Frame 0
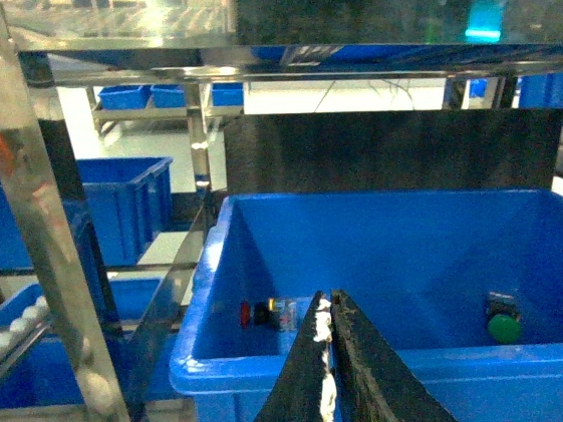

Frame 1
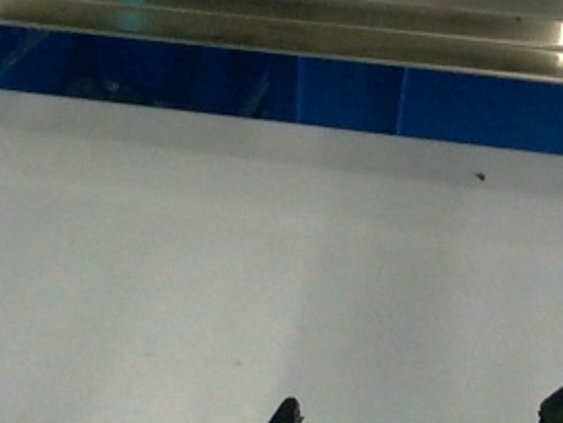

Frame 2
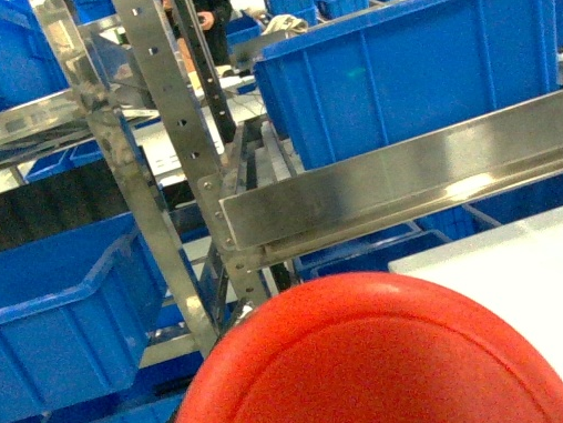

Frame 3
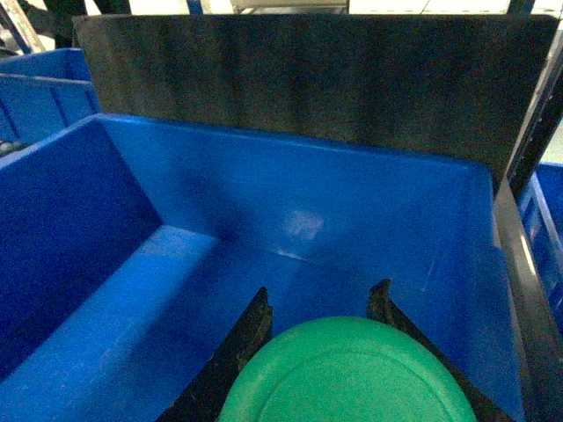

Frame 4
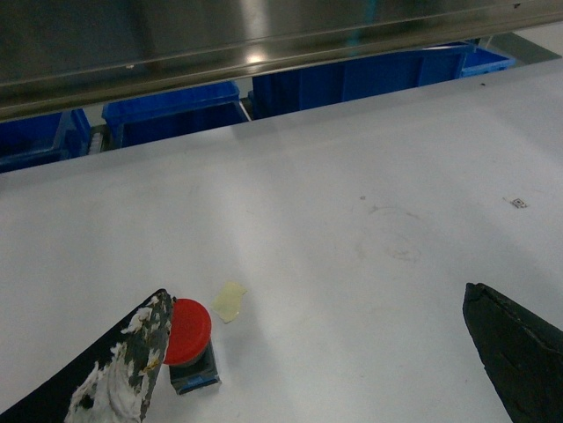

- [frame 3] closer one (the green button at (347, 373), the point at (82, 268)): the green button at (347, 373)
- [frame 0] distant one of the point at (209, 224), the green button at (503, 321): the point at (209, 224)
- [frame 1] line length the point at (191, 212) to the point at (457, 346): 16.3 cm
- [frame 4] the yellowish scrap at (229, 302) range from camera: 28.9 cm
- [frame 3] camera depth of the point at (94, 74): 43.4 cm
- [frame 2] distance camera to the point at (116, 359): 58.5 cm
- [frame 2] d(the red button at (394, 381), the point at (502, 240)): 59.3 cm
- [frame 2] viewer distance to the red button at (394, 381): 8.4 cm
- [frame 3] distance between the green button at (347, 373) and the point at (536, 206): 94.4 cm
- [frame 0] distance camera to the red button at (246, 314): 53.9 cm
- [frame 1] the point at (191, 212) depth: 45.1 cm
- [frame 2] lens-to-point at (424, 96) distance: 51.5 cm
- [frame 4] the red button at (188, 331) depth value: 19.8 cm
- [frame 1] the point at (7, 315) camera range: 41.3 cm
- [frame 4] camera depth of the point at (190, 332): 19.8 cm
